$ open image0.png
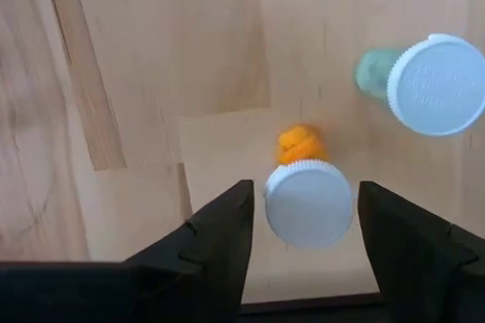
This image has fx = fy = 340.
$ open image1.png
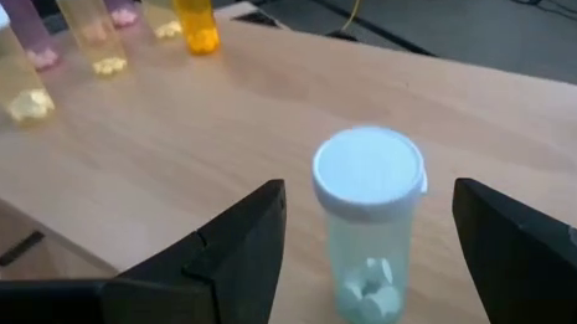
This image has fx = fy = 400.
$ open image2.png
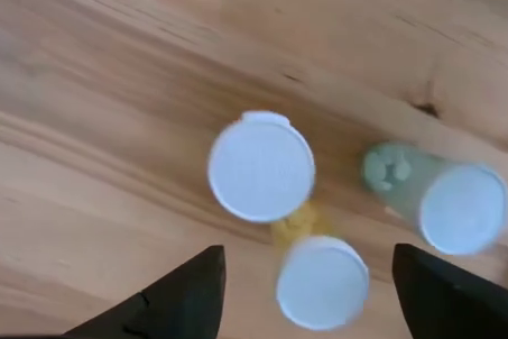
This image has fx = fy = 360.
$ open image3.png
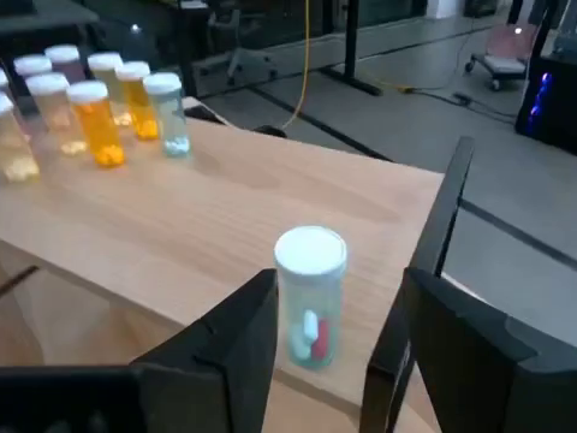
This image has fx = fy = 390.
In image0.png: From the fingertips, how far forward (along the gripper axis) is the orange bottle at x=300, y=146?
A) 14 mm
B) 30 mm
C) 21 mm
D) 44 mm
D
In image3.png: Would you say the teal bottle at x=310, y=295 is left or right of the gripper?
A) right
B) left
B
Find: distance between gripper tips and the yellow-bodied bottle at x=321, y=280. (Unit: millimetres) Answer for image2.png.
10 mm
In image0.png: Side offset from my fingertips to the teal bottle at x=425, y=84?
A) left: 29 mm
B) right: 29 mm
B
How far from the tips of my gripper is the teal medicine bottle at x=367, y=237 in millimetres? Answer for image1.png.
16 mm
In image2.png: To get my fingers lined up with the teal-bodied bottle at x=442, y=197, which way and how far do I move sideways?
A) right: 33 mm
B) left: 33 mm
A
